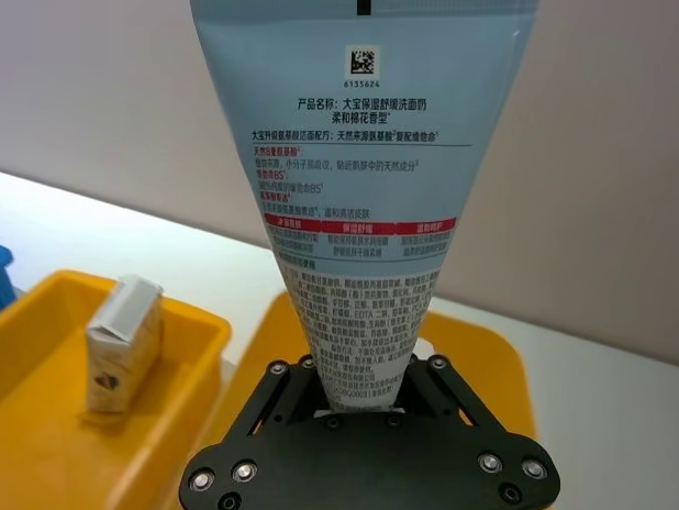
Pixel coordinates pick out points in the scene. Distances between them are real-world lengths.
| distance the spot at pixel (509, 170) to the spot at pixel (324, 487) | 41.1 centimetres |
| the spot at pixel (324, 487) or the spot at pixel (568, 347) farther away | the spot at pixel (568, 347) |
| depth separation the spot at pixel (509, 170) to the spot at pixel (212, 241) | 12.5 centimetres |
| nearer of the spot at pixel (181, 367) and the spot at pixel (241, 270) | the spot at pixel (181, 367) |
